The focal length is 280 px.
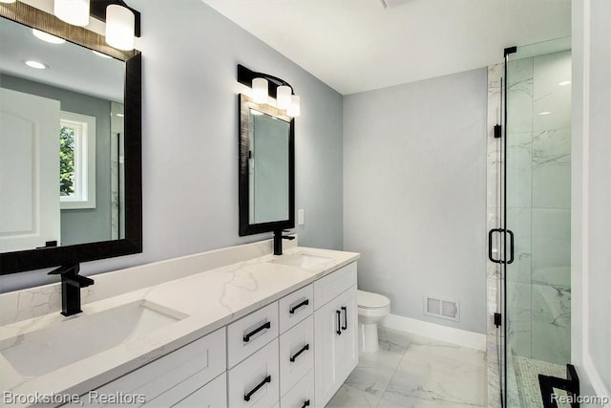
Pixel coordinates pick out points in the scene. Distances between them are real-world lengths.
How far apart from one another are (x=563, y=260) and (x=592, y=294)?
1726 millimetres

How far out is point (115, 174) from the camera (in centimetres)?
121

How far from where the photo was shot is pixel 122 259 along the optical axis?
1241 millimetres

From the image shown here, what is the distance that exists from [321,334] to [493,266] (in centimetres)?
168

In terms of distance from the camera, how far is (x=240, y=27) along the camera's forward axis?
1796mm

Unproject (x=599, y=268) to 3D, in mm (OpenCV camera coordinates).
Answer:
(479, 104, 463)

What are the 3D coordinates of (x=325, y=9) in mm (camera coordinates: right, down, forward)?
(113, -1127, 1640)

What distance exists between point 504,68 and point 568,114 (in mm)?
672

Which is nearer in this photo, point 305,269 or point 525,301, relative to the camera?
point 305,269

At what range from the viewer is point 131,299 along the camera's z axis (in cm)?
112

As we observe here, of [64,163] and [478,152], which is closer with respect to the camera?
[64,163]

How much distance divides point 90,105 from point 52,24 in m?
0.29

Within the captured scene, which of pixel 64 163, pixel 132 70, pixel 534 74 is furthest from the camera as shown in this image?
pixel 534 74

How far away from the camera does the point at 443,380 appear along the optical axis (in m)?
2.00

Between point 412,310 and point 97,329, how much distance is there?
8.21 ft

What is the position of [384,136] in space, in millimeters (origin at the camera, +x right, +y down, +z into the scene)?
(785, -675, 2824)

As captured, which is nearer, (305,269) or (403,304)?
(305,269)

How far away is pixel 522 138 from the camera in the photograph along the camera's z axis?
77.6 inches

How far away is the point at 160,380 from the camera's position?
0.78m

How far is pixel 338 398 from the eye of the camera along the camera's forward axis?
1.82 m

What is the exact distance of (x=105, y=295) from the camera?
1138 mm

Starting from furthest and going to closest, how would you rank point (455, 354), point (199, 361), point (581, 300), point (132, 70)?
point (455, 354) > point (132, 70) > point (199, 361) > point (581, 300)

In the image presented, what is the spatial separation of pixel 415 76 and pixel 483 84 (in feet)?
1.81
